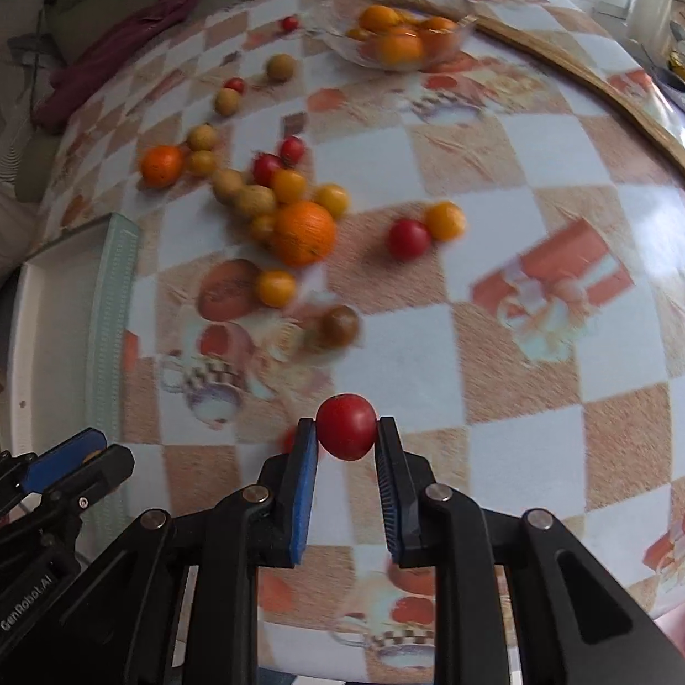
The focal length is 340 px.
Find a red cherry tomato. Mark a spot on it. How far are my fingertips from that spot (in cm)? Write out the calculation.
Where the fingertips would meet: at (347, 437), depth ~ 12.9 cm
Red cherry tomato: at (347, 427), depth ~ 10.6 cm
Forward = object depth - fingertip depth = 10.6 - 12.9 = -2.3 cm
Right of the fingertips ~ 0.0 cm
Down from the fingertips ~ -1.0 cm
Distance = sqrt(forward**2 + right**2 + down**2) = sqrt((-2.3)**2 + 0.0**2 + (-1.0)**2) = 2.5 cm
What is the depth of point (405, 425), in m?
0.17
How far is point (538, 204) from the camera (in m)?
0.16
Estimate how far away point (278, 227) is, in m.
0.16
